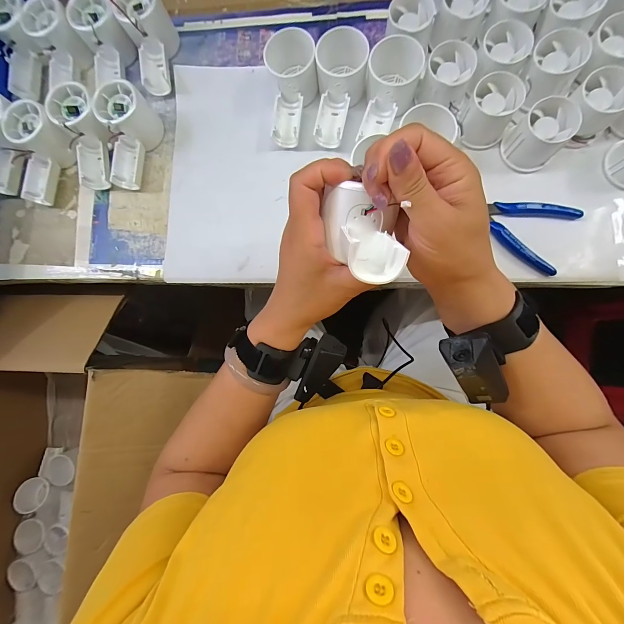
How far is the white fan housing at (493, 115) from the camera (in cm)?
33.9
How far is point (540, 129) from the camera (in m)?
0.307
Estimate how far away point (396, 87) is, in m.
0.328
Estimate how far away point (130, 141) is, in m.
0.356
